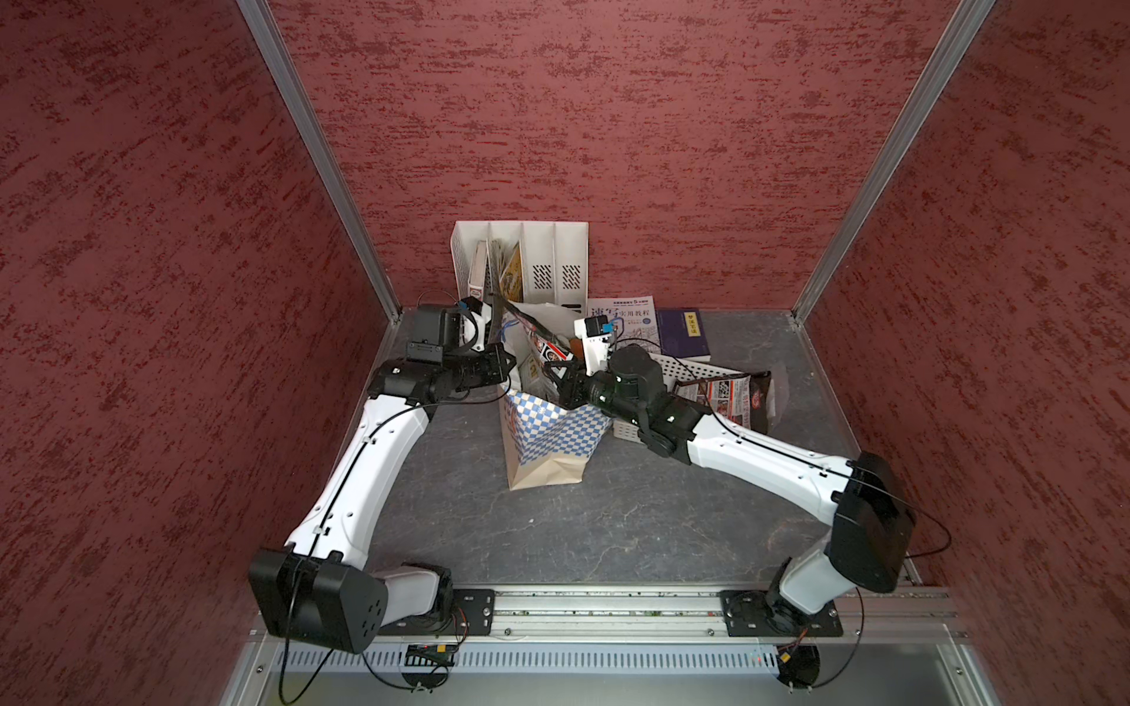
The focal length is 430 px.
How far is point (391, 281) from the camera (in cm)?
119.5
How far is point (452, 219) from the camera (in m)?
1.046
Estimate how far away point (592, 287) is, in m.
1.202
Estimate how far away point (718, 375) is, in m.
1.014
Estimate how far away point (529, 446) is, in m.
0.757
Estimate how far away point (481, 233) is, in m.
1.058
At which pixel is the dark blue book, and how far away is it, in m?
(681, 332), 1.206 m
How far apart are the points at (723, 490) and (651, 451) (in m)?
0.397
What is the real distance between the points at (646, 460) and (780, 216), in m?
0.670
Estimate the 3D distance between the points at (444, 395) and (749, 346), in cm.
88.0
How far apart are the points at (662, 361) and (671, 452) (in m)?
0.475
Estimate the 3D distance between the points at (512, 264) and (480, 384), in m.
0.430
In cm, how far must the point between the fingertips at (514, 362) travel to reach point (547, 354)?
7.5
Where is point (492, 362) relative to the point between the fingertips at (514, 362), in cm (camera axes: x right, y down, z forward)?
-1.8, -0.3, -10.5
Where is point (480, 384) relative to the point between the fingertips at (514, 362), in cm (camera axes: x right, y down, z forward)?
-4.0, 3.3, -9.5
